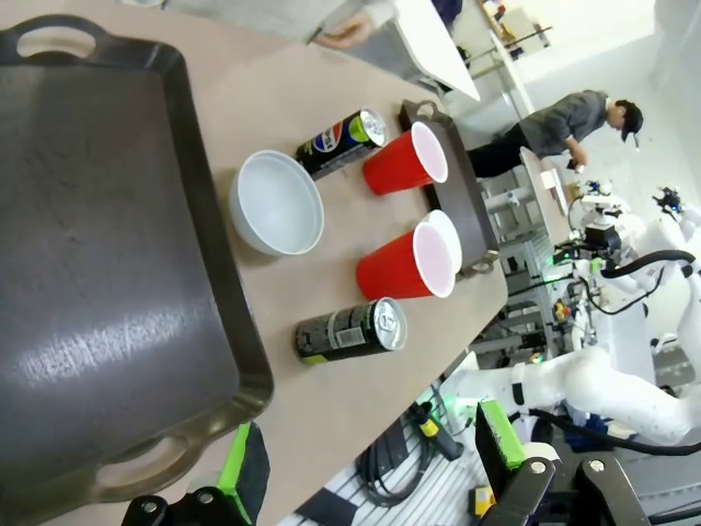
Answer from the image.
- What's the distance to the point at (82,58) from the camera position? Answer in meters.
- about 0.291 meters
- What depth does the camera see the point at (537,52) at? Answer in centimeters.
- about 335.7 centimeters
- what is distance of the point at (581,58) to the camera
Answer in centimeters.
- about 307.4 centimeters
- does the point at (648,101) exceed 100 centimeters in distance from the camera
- yes
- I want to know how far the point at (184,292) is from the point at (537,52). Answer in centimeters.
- about 437.6 centimeters
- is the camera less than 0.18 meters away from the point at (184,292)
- no
